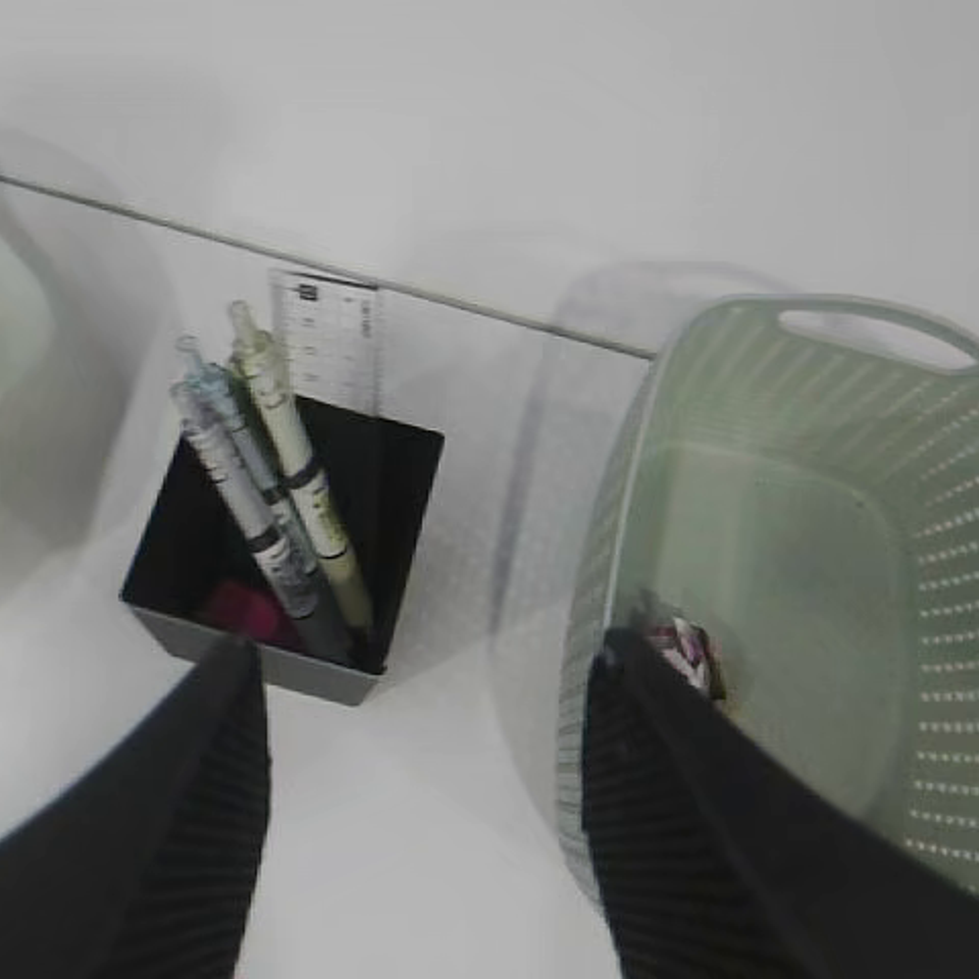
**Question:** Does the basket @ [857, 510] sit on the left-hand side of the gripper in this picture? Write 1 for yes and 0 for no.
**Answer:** 0

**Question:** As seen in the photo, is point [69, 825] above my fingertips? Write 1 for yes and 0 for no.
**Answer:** 0

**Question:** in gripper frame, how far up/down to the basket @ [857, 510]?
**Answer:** down 4.6 inches

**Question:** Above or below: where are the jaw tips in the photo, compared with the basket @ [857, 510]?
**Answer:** below

